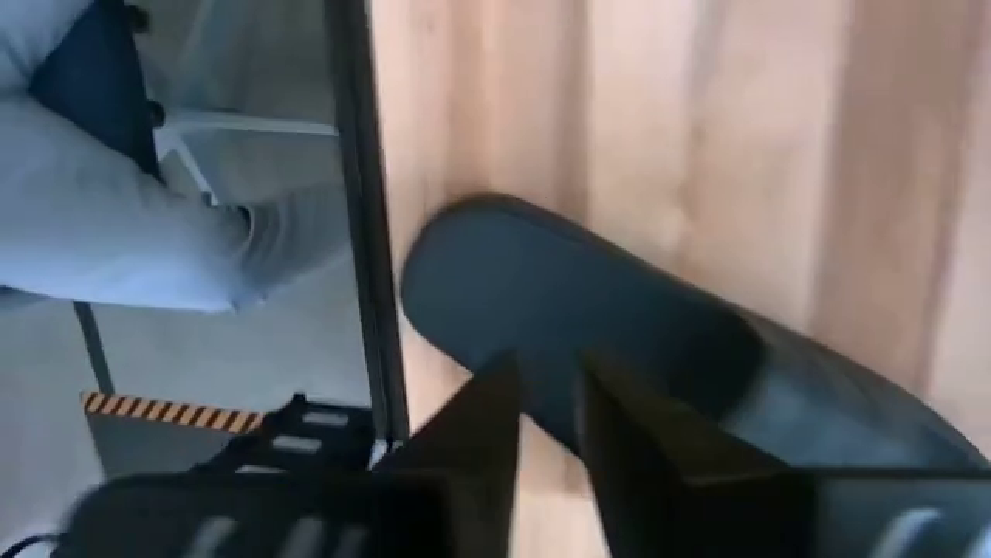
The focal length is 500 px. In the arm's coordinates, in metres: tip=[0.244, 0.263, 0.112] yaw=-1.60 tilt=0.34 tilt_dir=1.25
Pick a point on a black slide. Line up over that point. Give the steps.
Black slide: pixel (521, 285)
Spot straight below the gripper: (610, 269)
Error right in the picture ≈ -0.035 m
Error up in the picture ≈ -0.009 m
Picture right, in the arm's axes = (cos(yaw), sin(yaw)) = (cos(-1.60), sin(-1.60)) = (-0.029, -1.000)
Picture up, in the arm's axes = (-sin(yaw), cos(yaw)) = (1.000, -0.029)
Move = error right × picture right + error up × picture up = -0.035 × (-0.029, -1.000) + (-0.009) × (1.000, -0.029) = (-0.008, 0.035) m
Goal = tip + move = (0.244, 0.263) + (-0.008, 0.035) = (0.236, 0.298) m
Distance to move = √((-0.008)² + 0.035²) = 0.036 m
Lined up already (within 0.02 m)? 0.036 ≥ 0.02, so no
